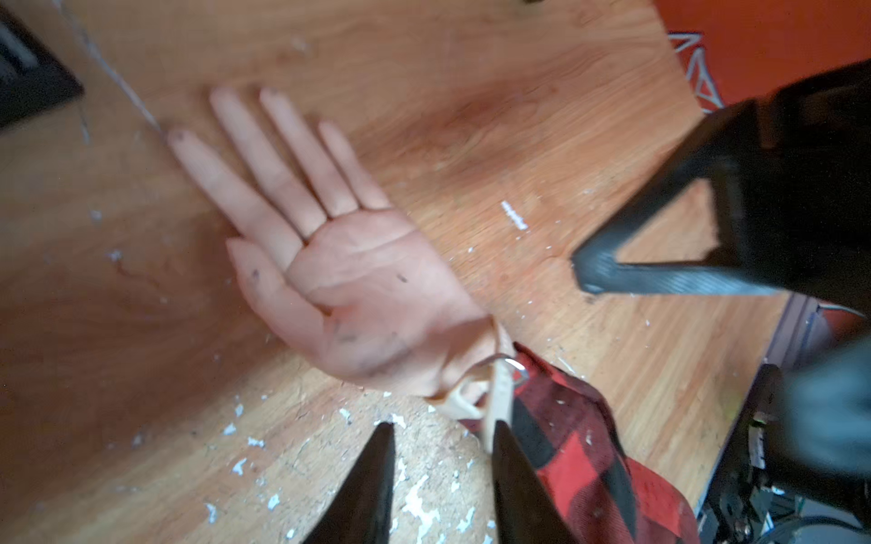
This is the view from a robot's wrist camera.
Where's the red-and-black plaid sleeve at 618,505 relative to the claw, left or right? Right, judging by the image.
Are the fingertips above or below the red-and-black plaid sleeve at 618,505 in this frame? The fingertips appear above the red-and-black plaid sleeve at 618,505 in the frame.
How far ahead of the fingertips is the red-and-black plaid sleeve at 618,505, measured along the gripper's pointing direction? The red-and-black plaid sleeve at 618,505 is 22 mm ahead.
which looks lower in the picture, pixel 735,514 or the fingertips In the picture, pixel 735,514 appears lower than the fingertips.
